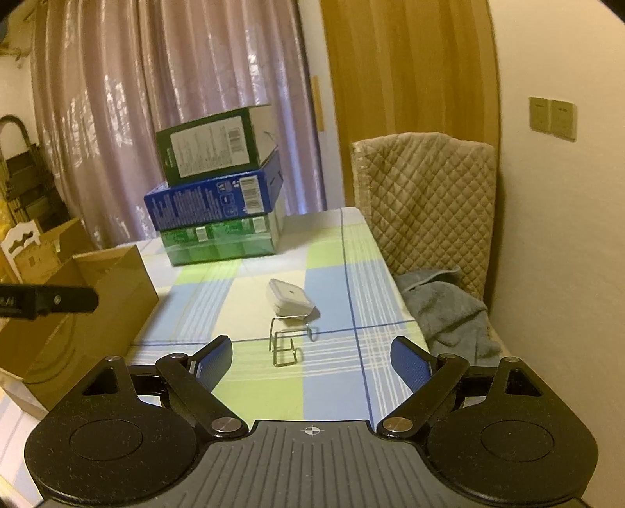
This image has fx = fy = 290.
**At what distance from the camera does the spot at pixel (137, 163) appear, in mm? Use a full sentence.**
The spot at pixel (137, 163) has a depth from the camera of 1446mm.

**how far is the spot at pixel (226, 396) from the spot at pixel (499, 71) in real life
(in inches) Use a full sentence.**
A string stretched from the spot at pixel (499, 71) to the spot at pixel (226, 396) would measure 40.0in.

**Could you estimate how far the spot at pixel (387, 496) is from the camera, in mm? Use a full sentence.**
The spot at pixel (387, 496) sits 38mm from the camera.

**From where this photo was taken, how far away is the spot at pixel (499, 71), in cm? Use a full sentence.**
The estimated depth of the spot at pixel (499, 71) from the camera is 57.0cm.

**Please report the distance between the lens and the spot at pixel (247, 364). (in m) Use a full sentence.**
The depth of the spot at pixel (247, 364) is 0.383m.

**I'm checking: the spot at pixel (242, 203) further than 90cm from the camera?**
No.

